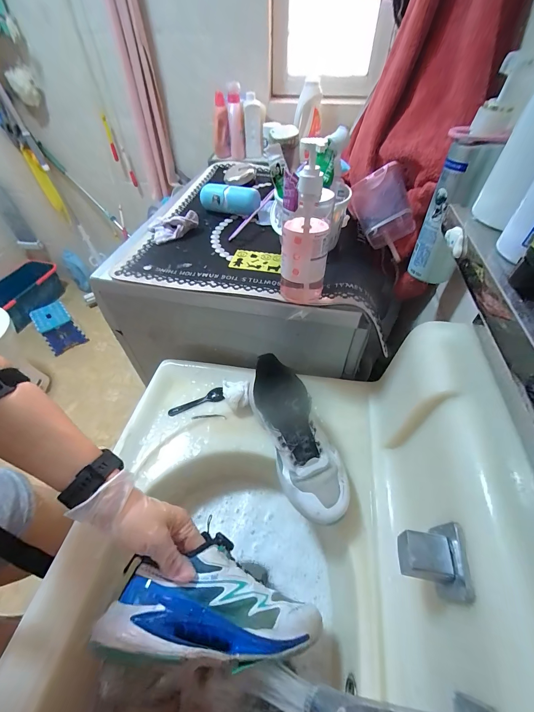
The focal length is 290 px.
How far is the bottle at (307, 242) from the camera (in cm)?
40.9
